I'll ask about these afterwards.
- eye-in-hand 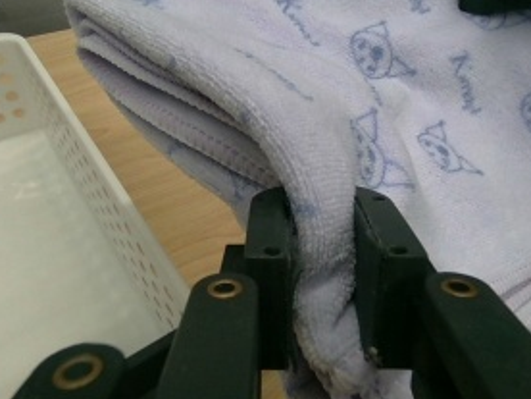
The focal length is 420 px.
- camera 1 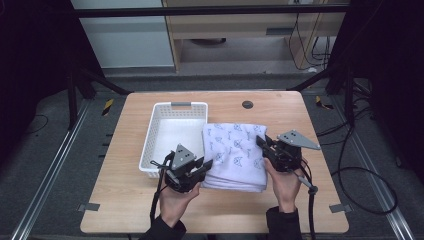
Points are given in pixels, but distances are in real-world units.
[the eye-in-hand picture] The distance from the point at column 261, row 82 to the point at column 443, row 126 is 9.4 centimetres.
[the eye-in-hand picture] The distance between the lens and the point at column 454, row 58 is 16.8 centimetres.
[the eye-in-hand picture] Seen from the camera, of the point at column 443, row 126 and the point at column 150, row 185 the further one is the point at column 150, row 185.
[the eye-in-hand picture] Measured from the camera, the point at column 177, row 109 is 12.0 centimetres away.
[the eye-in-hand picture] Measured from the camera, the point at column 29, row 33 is 149.1 centimetres away.
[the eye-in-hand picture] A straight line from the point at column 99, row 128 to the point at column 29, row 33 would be 141.5 centimetres long.
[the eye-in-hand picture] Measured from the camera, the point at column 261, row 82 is 9.7 centimetres away.
